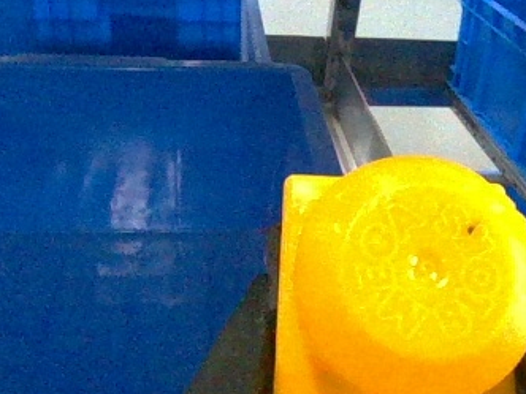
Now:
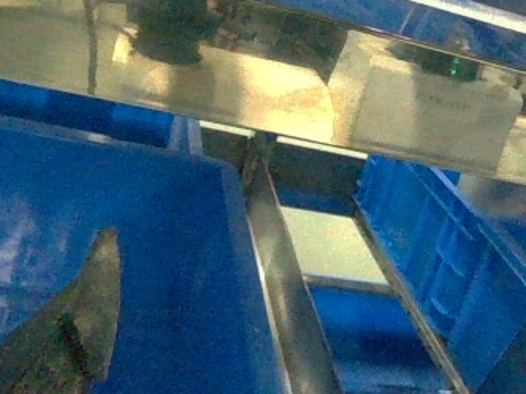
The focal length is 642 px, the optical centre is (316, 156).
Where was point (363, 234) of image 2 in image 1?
[465, 123]
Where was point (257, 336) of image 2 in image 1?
hidden
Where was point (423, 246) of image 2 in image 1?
out of view
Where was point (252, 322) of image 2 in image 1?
hidden
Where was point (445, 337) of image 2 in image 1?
out of view
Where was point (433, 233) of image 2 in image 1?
out of view
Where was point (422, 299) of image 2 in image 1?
out of view
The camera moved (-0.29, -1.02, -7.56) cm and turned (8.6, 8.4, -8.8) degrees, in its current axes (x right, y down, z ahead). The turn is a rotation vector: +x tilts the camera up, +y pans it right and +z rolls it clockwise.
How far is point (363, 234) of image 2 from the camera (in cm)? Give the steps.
In image 1: (465, 123)
Lens distortion: small
With the camera's turn undone = (465, 123) rotated by (-8.6, -8.4, 8.8) degrees = (365, 235)
Shift in x = 365 - 363 = 2 px, too small to triangulate
Depth ≈ 108.8 cm
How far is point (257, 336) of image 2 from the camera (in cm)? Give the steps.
In image 1: hidden, so can't triangulate
Depth ≈ 40.2 cm
